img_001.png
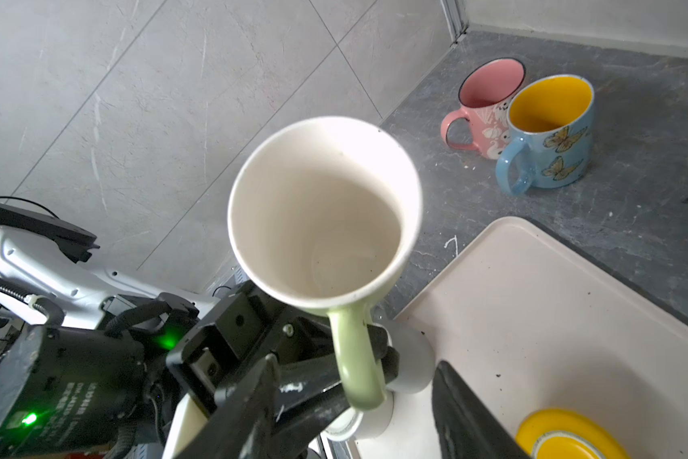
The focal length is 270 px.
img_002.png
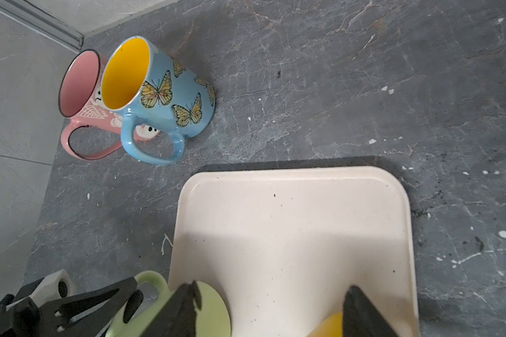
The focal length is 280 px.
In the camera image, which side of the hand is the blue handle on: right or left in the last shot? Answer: left
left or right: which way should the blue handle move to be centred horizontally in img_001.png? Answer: left
